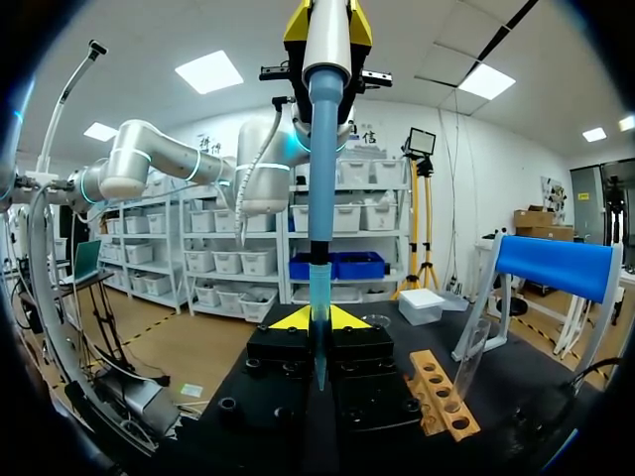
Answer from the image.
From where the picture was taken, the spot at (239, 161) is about 0.33 m away.
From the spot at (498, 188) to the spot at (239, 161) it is 3.37 m.
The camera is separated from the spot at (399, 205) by 2.18 m.
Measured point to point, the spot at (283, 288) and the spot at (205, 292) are 0.94 m apart.
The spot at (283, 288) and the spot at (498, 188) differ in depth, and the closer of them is the spot at (283, 288).
